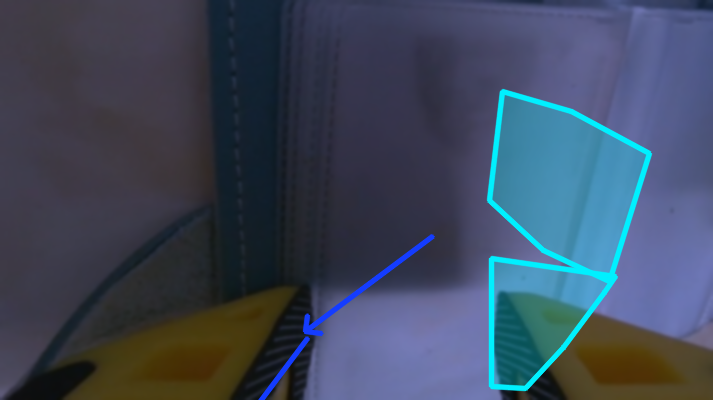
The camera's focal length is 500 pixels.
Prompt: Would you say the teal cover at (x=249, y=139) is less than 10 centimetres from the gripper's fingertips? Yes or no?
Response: yes

